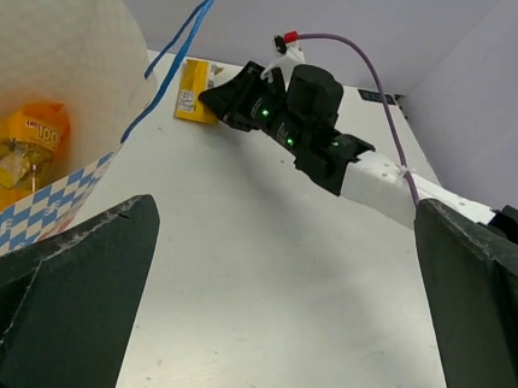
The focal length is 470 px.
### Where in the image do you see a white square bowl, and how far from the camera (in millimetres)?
I don't see a white square bowl.

### Find any bag. Give the pixel, then the depth in millimetres.
(x=9, y=148), 451 mm

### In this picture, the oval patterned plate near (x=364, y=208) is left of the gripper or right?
I don't see any oval patterned plate in this image.

